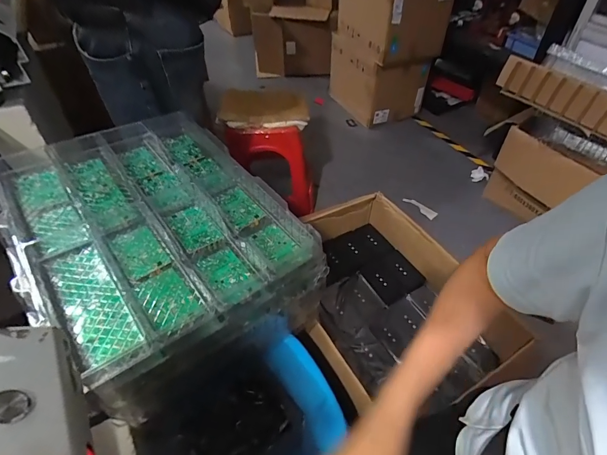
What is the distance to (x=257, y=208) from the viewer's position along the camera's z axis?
0.64 meters

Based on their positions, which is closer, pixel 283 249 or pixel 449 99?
pixel 283 249

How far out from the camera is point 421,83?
1566 mm

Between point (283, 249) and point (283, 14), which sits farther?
point (283, 14)

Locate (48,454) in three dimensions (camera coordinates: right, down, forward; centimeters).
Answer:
(-14.9, 13.4, 22.7)

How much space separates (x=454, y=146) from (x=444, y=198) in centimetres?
29.7

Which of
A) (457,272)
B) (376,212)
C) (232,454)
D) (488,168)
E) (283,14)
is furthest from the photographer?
(283,14)

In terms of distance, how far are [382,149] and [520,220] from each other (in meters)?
0.68

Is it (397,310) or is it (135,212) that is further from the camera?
(397,310)

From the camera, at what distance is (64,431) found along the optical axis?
241 mm

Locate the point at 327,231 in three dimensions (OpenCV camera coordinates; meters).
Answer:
(0.078, 0.014, 1.091)

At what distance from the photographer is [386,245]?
3.502ft

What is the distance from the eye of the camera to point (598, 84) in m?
0.99

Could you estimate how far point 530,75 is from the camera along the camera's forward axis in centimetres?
109.1

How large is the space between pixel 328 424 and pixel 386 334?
353 millimetres

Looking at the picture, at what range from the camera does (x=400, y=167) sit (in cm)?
161.3

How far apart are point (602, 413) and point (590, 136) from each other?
1135 millimetres

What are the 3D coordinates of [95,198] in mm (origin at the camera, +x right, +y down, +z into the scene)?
(-354, -50, 652)

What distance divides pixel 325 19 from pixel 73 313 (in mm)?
1722

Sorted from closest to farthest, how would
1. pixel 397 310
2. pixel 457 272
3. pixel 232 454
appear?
1. pixel 457 272
2. pixel 232 454
3. pixel 397 310

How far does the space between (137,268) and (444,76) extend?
5.738 feet

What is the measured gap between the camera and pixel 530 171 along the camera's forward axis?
1210 mm

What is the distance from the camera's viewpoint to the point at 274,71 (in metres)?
2.15
